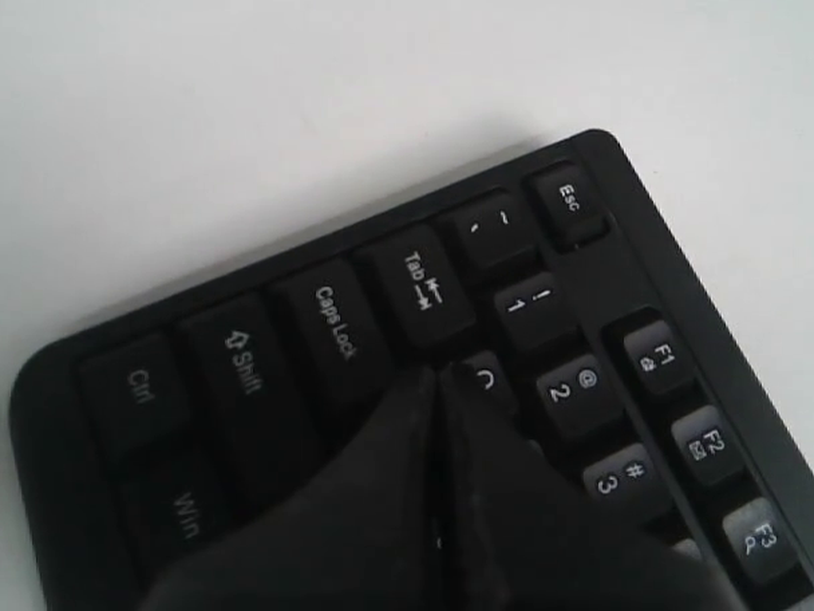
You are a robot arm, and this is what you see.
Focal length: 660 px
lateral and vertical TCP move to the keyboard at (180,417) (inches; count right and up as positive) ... [-1.9, +0.1]
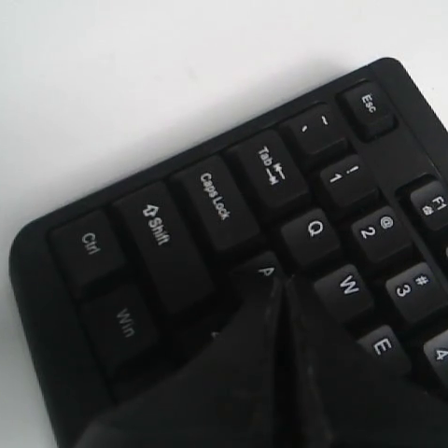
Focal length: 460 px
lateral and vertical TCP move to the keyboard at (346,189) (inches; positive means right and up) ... [+0.8, +1.2]
